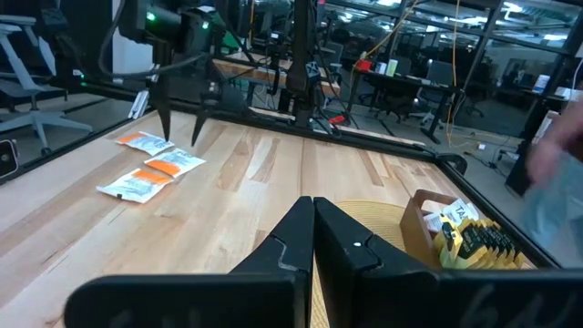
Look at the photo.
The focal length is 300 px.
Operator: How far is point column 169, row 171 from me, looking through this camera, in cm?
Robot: 45.5
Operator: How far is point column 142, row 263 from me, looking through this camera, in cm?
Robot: 28.8
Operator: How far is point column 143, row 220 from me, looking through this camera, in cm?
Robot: 34.5
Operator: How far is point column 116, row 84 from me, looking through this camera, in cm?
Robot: 70.1
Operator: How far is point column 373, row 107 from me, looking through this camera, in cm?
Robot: 360.8
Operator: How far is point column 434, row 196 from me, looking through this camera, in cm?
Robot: 42.4
